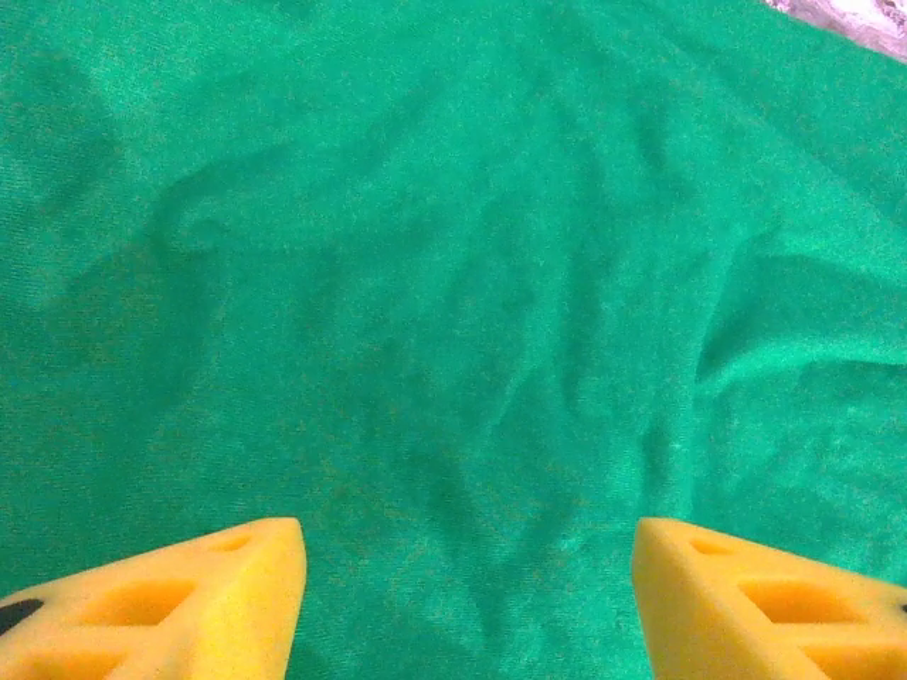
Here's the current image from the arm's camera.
<question>Determine if the end effector, advanced 40 millimetres along its pointing direction, would still be short of the green cloth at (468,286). Write 1 for yes and 0 for no.</question>
<answer>1</answer>
<question>How far above or below the gripper's pointing line is the green cloth in the wrist camera image (millimeters)?</question>
<answer>Up by 20 millimetres</answer>
